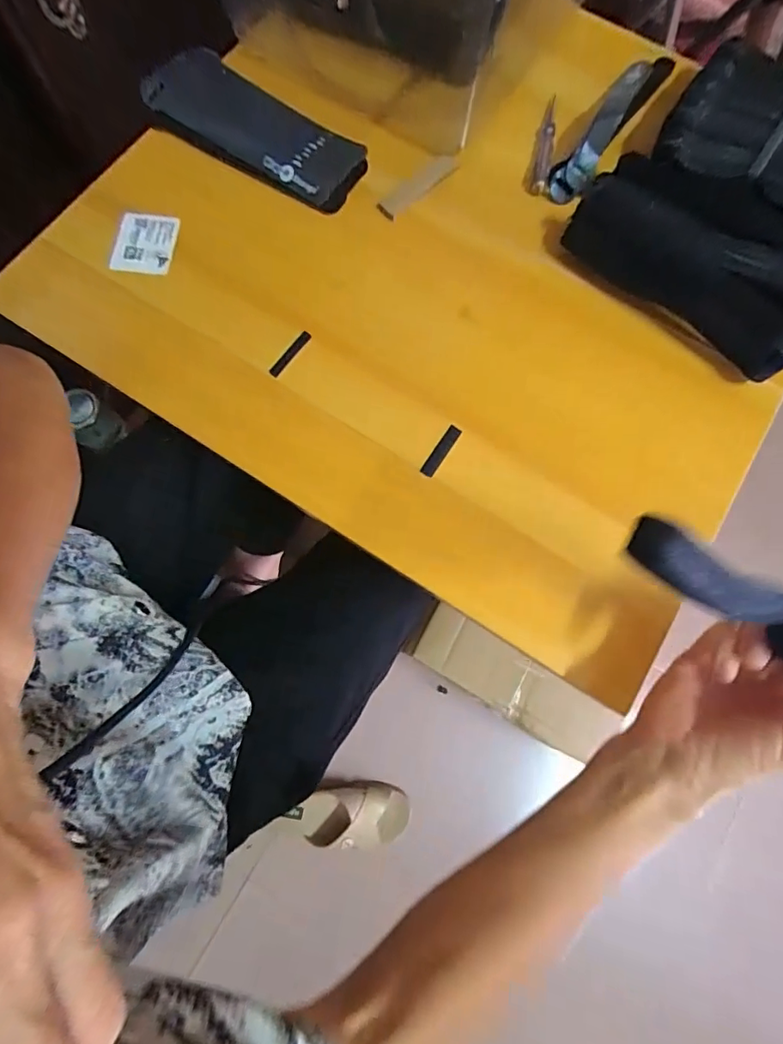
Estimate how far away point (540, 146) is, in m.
0.465
